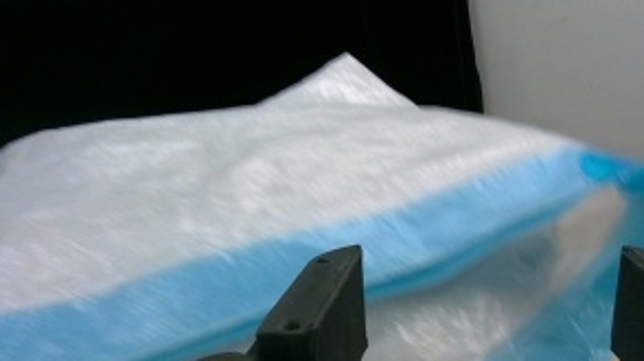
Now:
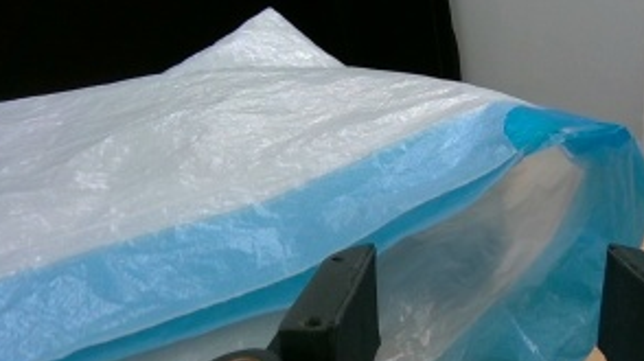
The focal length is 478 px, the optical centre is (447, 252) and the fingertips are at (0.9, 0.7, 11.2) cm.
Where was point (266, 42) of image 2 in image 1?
[347, 82]
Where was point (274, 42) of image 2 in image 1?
[355, 83]
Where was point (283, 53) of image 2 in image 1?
[363, 93]
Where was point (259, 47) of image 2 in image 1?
[342, 86]
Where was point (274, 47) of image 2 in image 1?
[355, 87]
